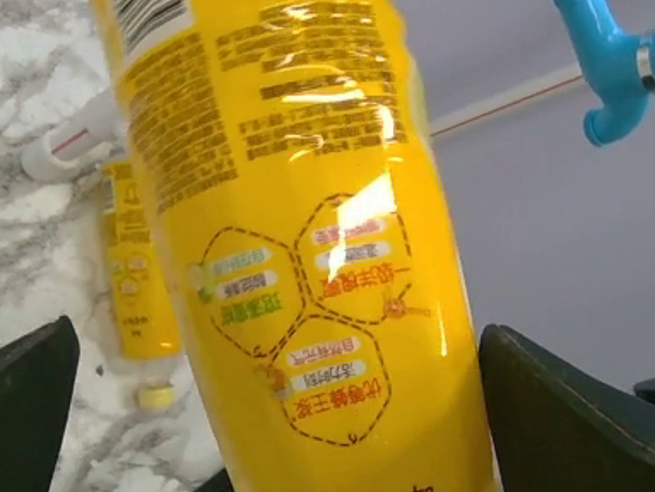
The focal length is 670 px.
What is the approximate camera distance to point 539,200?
0.833 metres

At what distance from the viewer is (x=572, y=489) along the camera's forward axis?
0.321 feet

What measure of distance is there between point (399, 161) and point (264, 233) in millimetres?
28

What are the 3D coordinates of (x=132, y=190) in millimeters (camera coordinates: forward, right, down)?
(564, -165, -47)

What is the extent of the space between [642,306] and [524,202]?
0.185 m

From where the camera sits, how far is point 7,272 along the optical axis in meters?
0.525

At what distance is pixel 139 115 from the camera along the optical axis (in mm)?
126

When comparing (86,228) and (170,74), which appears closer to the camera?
(170,74)

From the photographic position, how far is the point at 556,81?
2.262 ft

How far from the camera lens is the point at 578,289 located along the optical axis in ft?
2.750

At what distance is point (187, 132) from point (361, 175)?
3.2 centimetres

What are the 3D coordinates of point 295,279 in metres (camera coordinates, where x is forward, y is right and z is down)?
(0.115, -0.006, 0.006)

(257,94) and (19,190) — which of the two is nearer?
(257,94)

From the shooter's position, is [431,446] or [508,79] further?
[508,79]

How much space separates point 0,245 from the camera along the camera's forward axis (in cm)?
52.7

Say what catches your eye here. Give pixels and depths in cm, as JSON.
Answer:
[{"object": "yellow label", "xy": [303, 229], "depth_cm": 11.5}]

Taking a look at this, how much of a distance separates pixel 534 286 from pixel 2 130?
2.107 feet

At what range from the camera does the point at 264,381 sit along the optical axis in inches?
4.57
